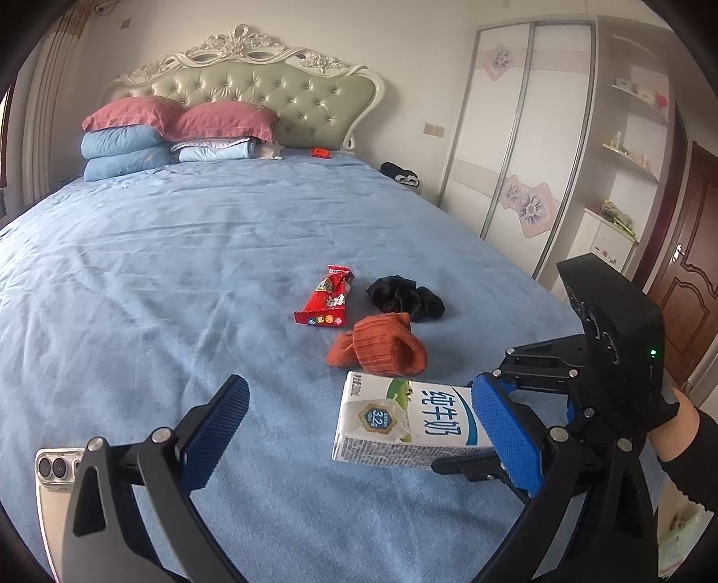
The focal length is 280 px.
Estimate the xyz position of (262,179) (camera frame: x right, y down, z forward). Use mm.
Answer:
(-324, -395, 806)

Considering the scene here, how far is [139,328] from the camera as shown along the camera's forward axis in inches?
8.48

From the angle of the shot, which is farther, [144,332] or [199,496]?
[144,332]

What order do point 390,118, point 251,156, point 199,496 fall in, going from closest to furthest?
point 199,496
point 251,156
point 390,118

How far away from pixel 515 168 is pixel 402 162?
92.0cm

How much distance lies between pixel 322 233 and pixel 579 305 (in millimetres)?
423

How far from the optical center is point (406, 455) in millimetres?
149

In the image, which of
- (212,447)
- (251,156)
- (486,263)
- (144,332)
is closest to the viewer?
(212,447)

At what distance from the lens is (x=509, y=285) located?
17.77 inches

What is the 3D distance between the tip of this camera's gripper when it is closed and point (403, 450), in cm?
6.2

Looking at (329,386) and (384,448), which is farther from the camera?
(329,386)

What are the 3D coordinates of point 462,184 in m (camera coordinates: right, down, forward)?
(0.827, -0.947, 2.013)

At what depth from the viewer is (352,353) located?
0.719ft

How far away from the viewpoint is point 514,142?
1.452 metres

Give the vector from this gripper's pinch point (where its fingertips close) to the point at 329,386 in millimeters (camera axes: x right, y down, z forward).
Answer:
(-26, 35, 85)

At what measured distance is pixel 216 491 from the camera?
0.407 feet

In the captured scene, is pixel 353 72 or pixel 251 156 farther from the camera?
pixel 353 72

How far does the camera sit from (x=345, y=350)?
21.9 cm

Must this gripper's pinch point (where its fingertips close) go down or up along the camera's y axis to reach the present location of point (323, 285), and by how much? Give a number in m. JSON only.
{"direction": "up", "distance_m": 0.051}

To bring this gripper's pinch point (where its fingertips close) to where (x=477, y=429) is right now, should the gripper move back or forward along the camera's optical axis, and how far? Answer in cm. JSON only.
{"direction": "forward", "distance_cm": 2.1}

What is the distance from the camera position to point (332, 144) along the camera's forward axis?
5.532 feet

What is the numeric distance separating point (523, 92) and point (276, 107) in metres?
1.682

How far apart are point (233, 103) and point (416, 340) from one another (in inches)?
63.83

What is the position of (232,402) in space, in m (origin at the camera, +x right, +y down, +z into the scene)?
(-0.049, 0.040, 0.093)

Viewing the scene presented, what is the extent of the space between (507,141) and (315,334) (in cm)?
198.8

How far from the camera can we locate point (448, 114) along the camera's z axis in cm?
185.6

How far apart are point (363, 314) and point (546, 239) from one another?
1.577m
